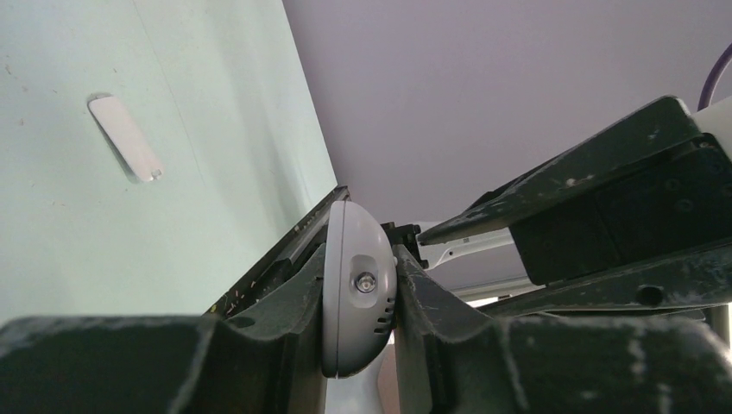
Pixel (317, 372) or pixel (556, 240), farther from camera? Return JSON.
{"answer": "pixel (556, 240)"}
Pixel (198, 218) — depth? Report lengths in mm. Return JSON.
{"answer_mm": 316}
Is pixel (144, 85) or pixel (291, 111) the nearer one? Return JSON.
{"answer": "pixel (144, 85)"}
